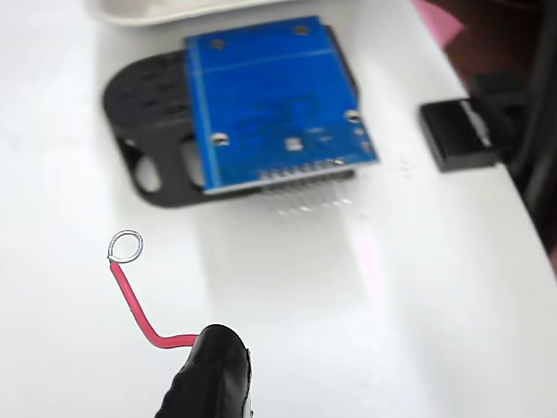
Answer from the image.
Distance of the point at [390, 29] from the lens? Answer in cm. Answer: Approx. 47.2cm.
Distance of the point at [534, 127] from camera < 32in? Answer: Yes.
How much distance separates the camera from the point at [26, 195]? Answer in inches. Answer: Approx. 15.5in.
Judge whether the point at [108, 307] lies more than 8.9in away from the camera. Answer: Yes.
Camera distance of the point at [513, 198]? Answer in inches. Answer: Approx. 14.7in.
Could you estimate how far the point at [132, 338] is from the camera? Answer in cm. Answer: Approx. 33.2cm.
